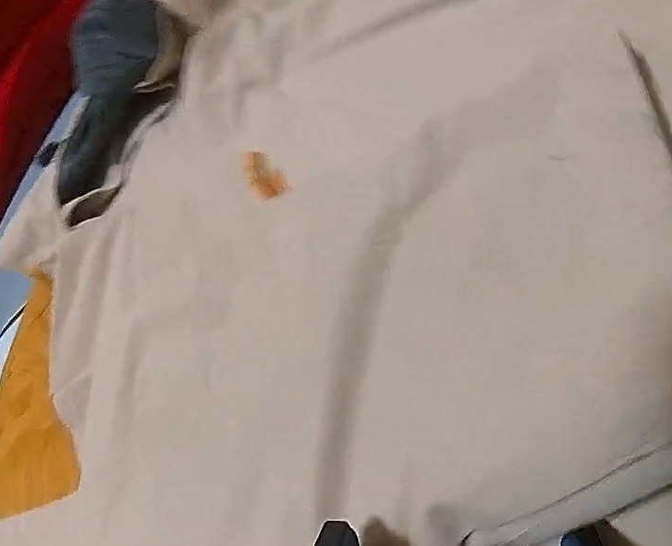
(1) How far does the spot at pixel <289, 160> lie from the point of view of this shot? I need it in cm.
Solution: That's 22.1 centimeters.
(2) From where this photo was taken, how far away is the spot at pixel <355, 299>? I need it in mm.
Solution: Maybe 166 millimeters.
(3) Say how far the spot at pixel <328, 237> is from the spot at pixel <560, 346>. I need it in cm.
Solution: Looks like 8.9 centimeters.
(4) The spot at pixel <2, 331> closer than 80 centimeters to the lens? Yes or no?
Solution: yes
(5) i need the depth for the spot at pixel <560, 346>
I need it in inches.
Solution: That's 4.6 inches.
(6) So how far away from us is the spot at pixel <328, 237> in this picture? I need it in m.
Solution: Roughly 0.185 meters.
